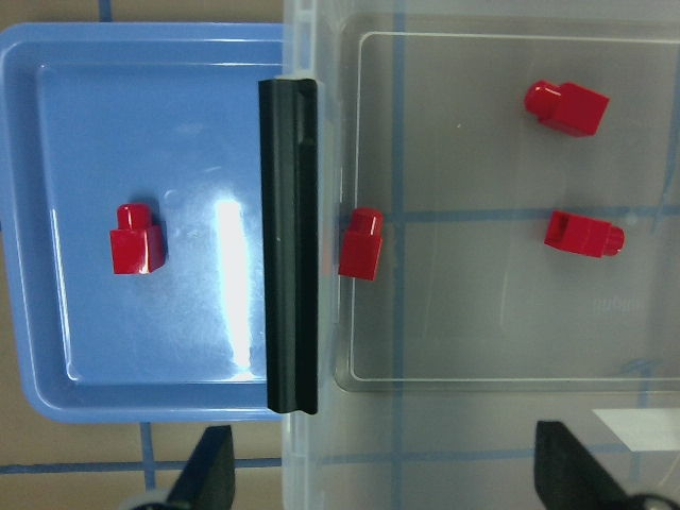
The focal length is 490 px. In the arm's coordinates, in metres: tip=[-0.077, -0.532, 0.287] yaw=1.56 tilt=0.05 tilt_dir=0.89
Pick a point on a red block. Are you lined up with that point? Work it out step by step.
Red block: pixel (135, 239)
Going straight down, the gripper lands at: (347, 277)
Offset right in the image ≈ -0.172 m
Offset up in the image ≈ 0.041 m
Image right, in the arm's axes = (cos(yaw), sin(yaw)) = (cos(1.56), sin(1.56)) = (0.011, 1.000)
Image up, in the arm's axes = (-sin(yaw), cos(yaw)) = (-1.000, 0.011)
Move = offset right × image right + offset up × image up = -0.172 × (0.011, 1.000) + 0.041 × (-1.000, 0.011) = (-0.043, -0.172) m
New position = tip + move = (-0.077, -0.532) + (-0.043, -0.172) = (-0.120, -0.704) m
Length of the move = √((-0.043)² + (-0.172)²) = 0.177 m
Lined up (within 0.02 m)? 0.177 ≥ 0.02, so no
